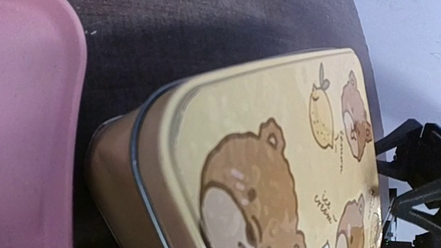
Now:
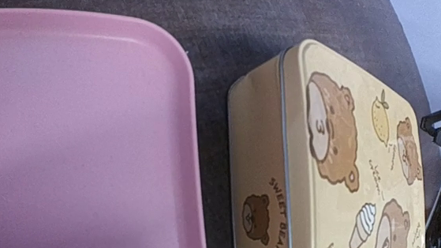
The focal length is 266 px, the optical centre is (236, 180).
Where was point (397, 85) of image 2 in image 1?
hidden
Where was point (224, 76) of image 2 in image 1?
[140, 69]
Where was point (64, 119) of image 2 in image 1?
out of view
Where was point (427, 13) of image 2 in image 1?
[395, 40]
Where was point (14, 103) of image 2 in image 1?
out of view
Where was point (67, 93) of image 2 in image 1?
out of view
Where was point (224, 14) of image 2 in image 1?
out of view
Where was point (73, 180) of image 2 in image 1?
out of view
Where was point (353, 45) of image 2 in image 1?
hidden
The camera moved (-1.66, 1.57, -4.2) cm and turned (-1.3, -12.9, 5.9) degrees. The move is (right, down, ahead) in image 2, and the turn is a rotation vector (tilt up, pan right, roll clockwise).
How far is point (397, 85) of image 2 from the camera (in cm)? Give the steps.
Match in image 1: hidden, so can't triangulate
Depth ≈ 35.2 cm
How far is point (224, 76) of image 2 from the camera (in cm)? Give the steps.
Match in image 1: (140, 69)
Lens distortion: too large to triangulate
Depth ≈ 16.0 cm
